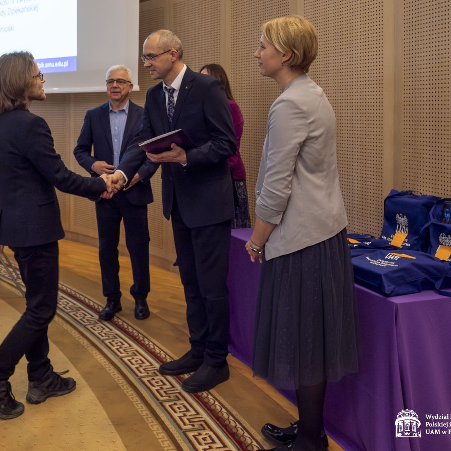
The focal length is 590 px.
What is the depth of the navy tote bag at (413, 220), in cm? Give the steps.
Opposite edges: (413, 190), (399, 248)
Actual span ≈ 28.5 cm
Apparent span = √((413 − 399)² + (248 − 190)²) = 60 px
Depth = focal length × actual span / apparent span = 590 × 28.5 / 60 = 280.2 cm
